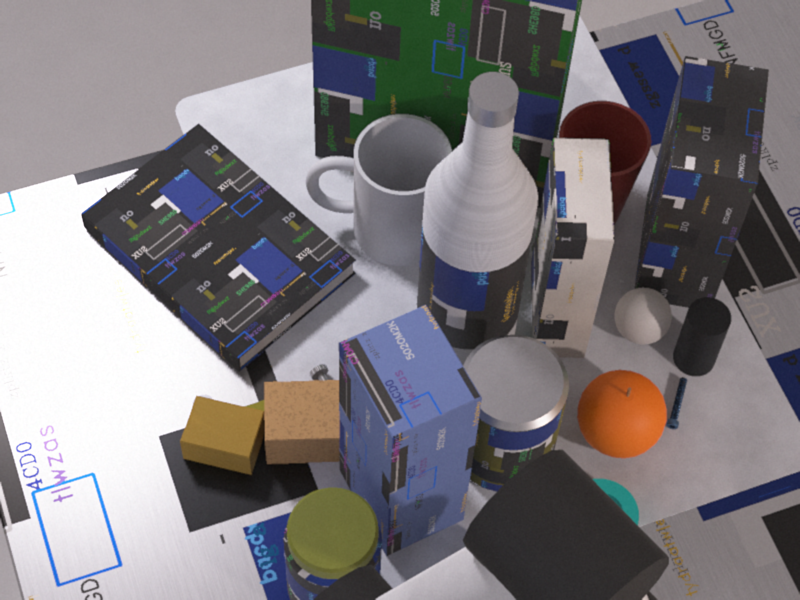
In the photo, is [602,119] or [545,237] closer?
[545,237]

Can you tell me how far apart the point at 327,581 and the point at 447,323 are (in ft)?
0.72

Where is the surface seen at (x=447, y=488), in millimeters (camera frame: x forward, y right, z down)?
(1164, 32, 128)

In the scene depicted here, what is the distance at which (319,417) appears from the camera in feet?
4.02

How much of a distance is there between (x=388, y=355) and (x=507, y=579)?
33.1cm

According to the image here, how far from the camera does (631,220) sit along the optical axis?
4.477 feet

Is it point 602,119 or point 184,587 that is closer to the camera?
point 184,587

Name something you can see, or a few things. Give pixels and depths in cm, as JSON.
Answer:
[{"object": "ball", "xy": [643, 316], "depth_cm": 127.5}]

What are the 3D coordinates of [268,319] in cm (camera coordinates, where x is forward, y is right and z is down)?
(128.7, -9.9, 1.5)

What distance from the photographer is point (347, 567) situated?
3.614 ft

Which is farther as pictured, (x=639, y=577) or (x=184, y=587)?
(x=184, y=587)

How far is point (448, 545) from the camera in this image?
4.010 feet

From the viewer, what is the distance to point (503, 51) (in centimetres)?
121.3

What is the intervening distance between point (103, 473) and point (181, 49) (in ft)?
3.62

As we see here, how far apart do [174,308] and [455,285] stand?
0.799 ft

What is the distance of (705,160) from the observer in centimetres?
117.7

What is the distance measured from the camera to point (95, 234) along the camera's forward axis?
133.6 centimetres

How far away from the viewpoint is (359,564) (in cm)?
110.4
